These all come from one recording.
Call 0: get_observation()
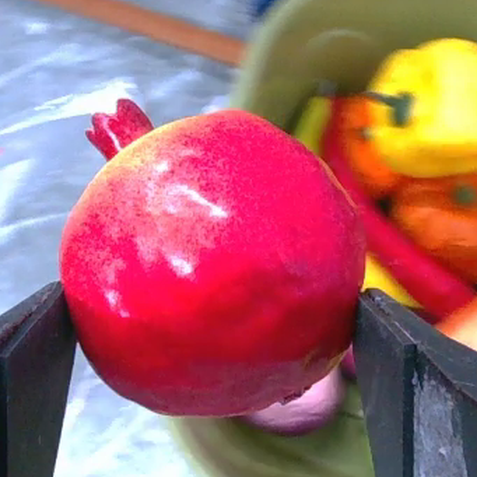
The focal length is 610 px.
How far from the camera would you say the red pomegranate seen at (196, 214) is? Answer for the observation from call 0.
The camera is 11.9 cm from the red pomegranate seen at (196, 214).
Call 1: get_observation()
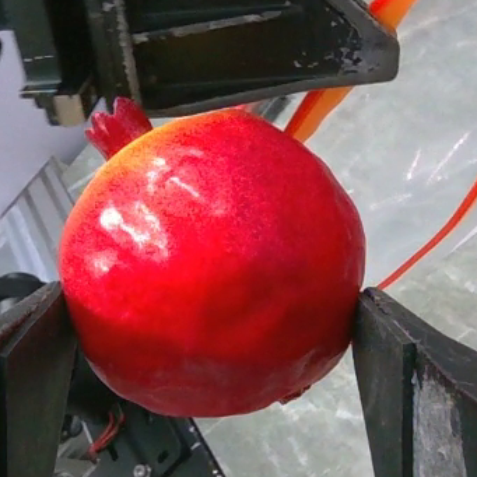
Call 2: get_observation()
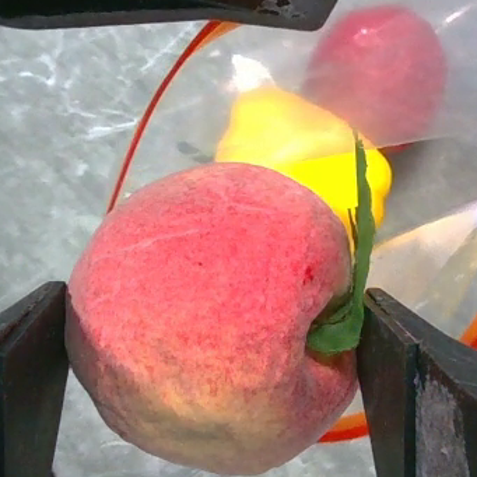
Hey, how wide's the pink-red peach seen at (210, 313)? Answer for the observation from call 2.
Around 5.3 cm across.
